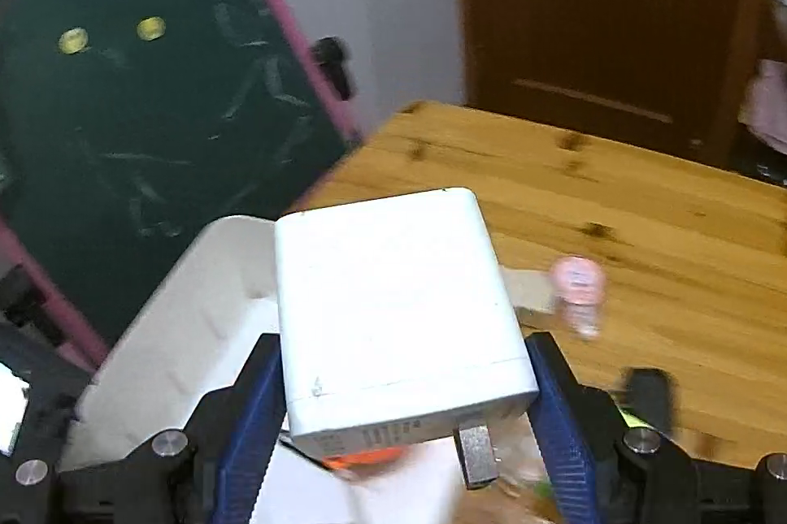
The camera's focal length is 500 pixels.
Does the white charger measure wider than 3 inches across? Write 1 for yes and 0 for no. 0
